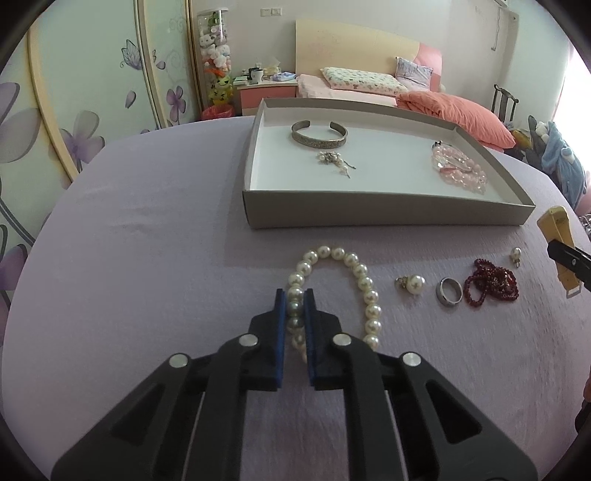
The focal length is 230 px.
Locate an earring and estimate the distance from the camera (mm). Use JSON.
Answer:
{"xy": [412, 284], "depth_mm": 128}

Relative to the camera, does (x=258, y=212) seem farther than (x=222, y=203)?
No

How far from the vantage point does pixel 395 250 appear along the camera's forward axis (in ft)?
0.502

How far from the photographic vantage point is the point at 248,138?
9.95 inches

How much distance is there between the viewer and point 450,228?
0.169 meters

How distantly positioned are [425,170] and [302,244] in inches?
7.12

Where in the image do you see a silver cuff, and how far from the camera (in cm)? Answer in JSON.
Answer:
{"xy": [318, 132], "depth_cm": 25.9}

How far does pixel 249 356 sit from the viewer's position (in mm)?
71

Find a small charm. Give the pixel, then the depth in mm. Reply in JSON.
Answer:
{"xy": [334, 161], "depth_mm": 215}

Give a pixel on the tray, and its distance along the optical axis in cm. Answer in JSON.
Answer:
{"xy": [388, 211], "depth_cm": 15.2}

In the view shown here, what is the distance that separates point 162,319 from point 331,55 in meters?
2.160

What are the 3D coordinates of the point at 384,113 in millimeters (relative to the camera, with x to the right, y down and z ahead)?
(133, -190, 279)

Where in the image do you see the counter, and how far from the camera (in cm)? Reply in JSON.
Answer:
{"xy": [148, 259], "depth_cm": 14.5}

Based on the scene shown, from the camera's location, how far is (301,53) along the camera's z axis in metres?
1.431

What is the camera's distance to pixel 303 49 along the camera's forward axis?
1402 mm

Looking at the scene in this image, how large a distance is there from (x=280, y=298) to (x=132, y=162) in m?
0.280

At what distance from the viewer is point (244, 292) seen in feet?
0.435

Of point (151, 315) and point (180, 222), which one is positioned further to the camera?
point (180, 222)

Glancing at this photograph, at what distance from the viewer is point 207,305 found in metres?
0.126

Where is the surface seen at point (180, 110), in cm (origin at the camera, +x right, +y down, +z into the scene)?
(-84.8, -97.8, 132.9)

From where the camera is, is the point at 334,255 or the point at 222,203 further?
the point at 222,203

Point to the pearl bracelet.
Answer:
(357, 271)

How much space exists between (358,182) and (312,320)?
0.146m
